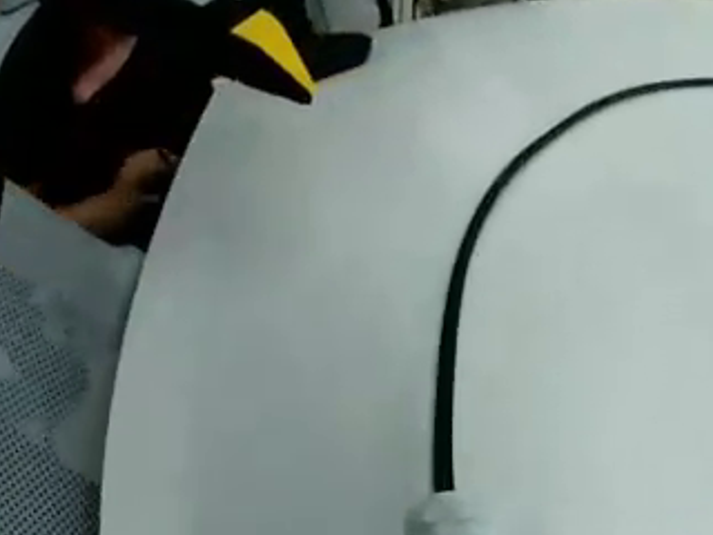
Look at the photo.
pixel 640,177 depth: 20.3 cm
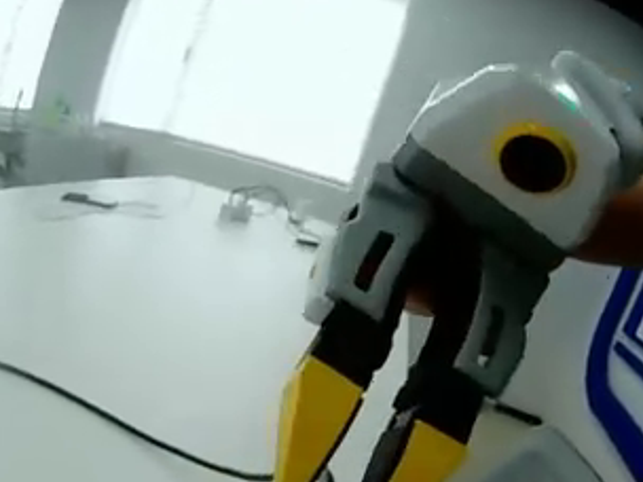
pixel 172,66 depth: 260.9 cm
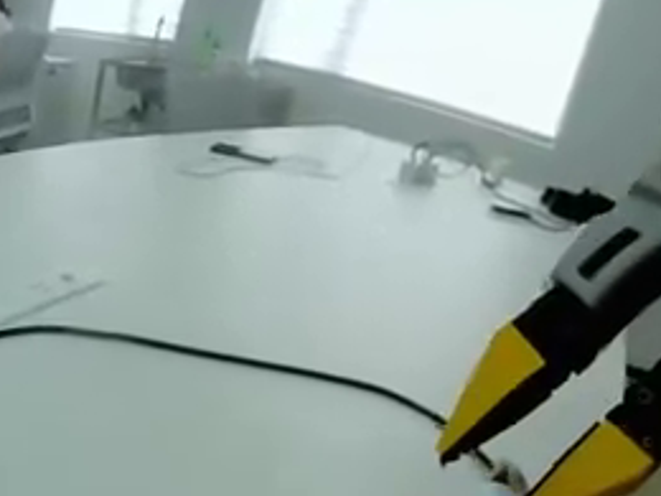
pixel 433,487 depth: 37.2 cm
